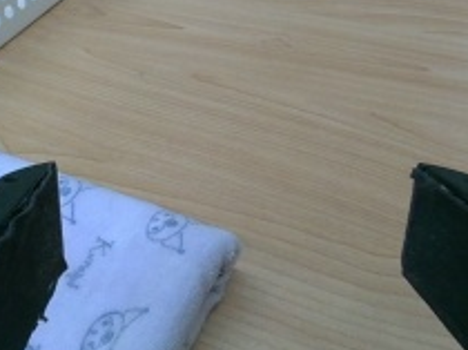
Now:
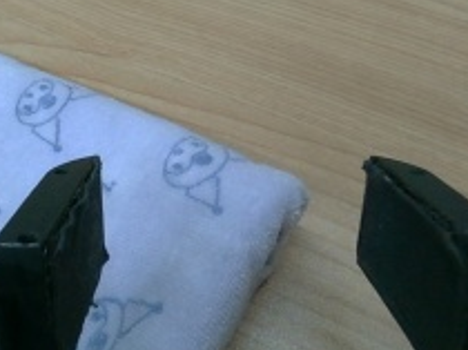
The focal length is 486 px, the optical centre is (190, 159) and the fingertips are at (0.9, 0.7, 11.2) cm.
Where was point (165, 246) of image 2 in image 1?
[148, 274]
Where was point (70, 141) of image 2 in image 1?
[81, 216]
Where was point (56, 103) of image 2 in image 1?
[71, 192]
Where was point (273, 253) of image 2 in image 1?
[218, 280]
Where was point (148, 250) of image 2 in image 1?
[137, 278]
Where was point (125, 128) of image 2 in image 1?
[119, 206]
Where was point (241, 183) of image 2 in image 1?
[196, 235]
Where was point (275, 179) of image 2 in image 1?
[217, 233]
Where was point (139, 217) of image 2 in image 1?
[131, 259]
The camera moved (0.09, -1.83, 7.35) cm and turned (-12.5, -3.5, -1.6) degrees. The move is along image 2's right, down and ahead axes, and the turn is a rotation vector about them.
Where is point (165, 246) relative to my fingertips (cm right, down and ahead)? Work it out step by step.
Same point in image 1: (148, 274)
Lens distortion: small
Corrected for the turn = (148, 274) rotated by (12.5, 3.5, 1.6) degrees = (177, 165)
Shift in y = 165 - 246 = -81 px
Pixels from centre = 165 - 159 = 6 px
Depth = (focal length * move down - pixels from centre * move ahead) / shift = (486 * (-1.83) - 6 * 7.35) / (-81) = (-889.38 - 44.1) / (-81) = -933.48 / (-81) = 11.5 cm
Right of the camera = (x - centre x) * depth / focal length = (165 - 190) * 11.5 / 486 = -0.6 cm
Down from the camera = (y - centre y) * depth / focal length = (246 - 159) * 11.5 / 486 = 2.1 cm
From the fingertips = (right, down, depth) - fingertips = (-0.6, 2.1, 11.5) - (0.9, 0.7, 11.2) = (-1.5, 1.4, 0.3) cm
Between the fingers? maybe
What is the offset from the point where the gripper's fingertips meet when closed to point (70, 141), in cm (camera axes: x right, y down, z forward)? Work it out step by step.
Same point in image 1: (81, 216)
Lens distortion: small
Corrected for the turn = (81, 216) rotated by (12.5, 3.5, 1.6) degrees = (112, 107)
Shift in x = 112 - 70 = 42 px
Pixels from centre = 112 - 190 = -78 px
Depth = (focal length * move right - pixels from centre * move ahead) / shift = (486 * 0.09 - (-78) * 7.35) / 42 = (43.74 - (-573.3)) / 42 = 617.04 / 42 = 14.7 cm
Right of the camera = (x - centre x) * depth / focal length = (70 - 190) * 14.7 / 486 = -3.6 cm
Down from the camera = (y - centre y) * depth / focal length = (141 - 159) * 14.7 / 486 = -0.5 cm
From the fingertips = (right, down, depth) - fingertips = (-3.6, -0.5, 14.7) - (0.9, 0.7, 11.2) = (-4.5, -1.2, 3.5) cm
Between the fingers? no
